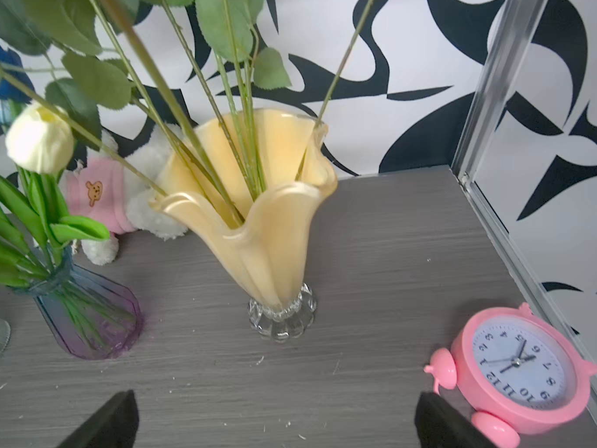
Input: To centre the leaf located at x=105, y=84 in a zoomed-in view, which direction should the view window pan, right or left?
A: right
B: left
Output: B: left
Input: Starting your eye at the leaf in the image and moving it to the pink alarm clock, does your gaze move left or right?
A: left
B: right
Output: B: right
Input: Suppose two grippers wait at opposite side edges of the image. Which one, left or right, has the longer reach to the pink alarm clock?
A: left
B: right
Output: A: left
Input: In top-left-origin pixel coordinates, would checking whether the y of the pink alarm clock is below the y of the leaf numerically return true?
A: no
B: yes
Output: A: no
